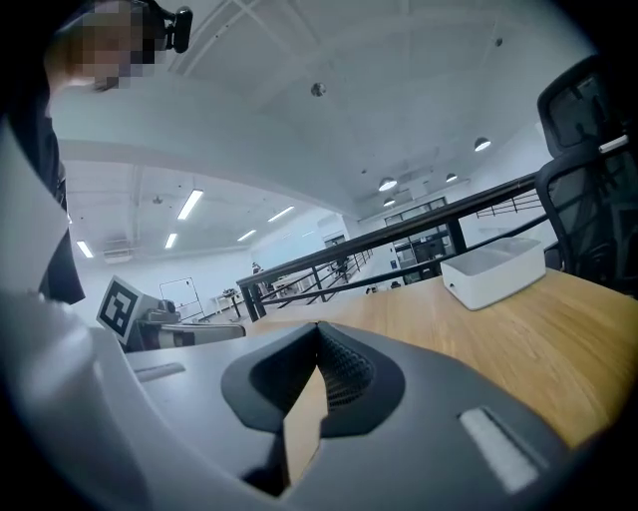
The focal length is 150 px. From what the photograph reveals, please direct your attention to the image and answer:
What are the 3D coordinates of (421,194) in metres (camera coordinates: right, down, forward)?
(4.068, -2.206, 5.181)

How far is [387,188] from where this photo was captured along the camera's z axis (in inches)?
147.22

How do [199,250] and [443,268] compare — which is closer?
[443,268]

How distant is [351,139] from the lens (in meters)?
3.156

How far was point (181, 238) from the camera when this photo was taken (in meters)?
4.356

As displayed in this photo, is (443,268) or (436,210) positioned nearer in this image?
(443,268)

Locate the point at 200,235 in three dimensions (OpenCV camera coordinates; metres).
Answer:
(-4.631, -0.551, 4.981)

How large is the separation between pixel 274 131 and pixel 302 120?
62.4 centimetres

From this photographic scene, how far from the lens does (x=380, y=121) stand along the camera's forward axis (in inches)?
107.12

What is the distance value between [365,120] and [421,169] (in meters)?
3.694

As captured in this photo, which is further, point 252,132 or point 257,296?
point 252,132

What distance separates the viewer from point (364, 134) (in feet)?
10.053

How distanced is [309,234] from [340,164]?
2647 millimetres

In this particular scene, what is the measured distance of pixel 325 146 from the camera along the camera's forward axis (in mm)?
3218

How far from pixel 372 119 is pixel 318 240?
3984mm

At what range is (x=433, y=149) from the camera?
387.9cm

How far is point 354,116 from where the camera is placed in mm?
2515
